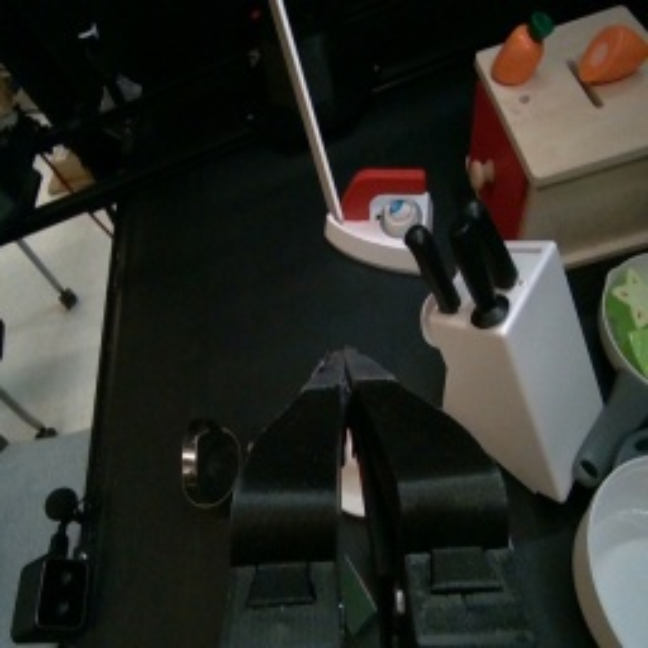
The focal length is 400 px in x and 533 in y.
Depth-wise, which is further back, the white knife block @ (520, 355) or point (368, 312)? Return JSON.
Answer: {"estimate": "point (368, 312)"}
